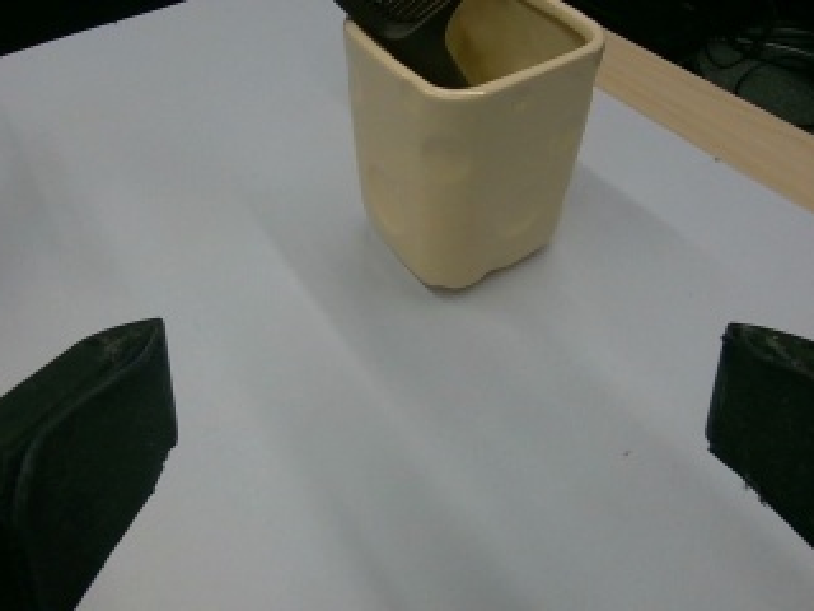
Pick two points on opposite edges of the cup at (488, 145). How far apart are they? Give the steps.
Physical size ≈ 9.4 cm
Endpoints: (357, 145), (578, 145)
Apparent size = 578 - 357 = 221 px
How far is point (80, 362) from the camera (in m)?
0.07
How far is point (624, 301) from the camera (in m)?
0.26
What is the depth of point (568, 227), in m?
0.29
